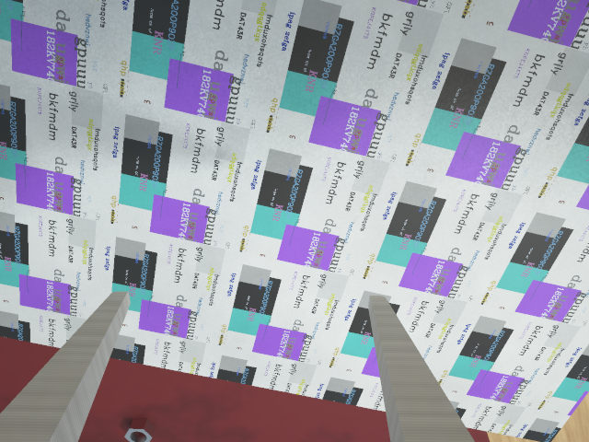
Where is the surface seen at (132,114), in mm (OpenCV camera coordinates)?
(-60, -39, 186)

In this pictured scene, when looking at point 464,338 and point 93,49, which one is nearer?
point 93,49

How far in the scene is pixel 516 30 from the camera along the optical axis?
168mm

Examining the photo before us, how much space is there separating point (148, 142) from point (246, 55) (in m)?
0.05

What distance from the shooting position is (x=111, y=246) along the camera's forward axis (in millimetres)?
215

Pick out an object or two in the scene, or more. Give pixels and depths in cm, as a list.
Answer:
- nut (140,430): 26.2 cm

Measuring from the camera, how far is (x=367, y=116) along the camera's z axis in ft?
0.60

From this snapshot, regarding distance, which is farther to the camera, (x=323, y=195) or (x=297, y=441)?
(x=297, y=441)

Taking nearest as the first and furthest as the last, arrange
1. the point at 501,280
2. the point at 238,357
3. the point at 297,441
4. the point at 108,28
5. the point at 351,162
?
the point at 108,28
the point at 351,162
the point at 501,280
the point at 238,357
the point at 297,441

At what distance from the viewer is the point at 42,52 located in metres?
0.18

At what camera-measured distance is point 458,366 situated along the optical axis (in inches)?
9.54

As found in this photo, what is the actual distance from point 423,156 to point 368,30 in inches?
2.00

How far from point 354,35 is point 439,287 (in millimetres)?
113

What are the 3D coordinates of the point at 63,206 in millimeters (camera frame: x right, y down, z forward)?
(-94, -6, 206)

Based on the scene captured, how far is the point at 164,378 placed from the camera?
0.828ft

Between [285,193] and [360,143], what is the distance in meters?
0.04

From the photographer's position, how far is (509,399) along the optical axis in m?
0.25

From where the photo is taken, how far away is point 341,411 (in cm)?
26.0
